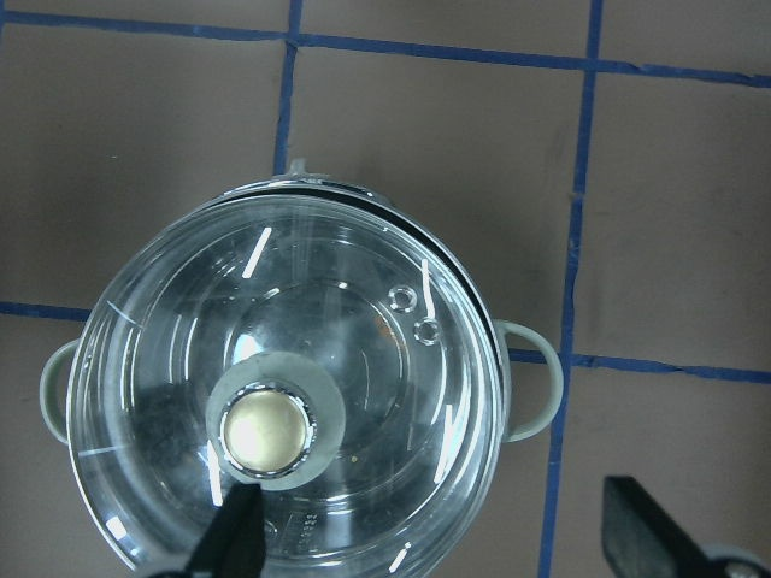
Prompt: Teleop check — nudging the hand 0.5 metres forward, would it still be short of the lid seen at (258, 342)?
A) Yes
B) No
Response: B

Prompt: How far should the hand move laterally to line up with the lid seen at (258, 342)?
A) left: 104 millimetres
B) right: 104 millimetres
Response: A

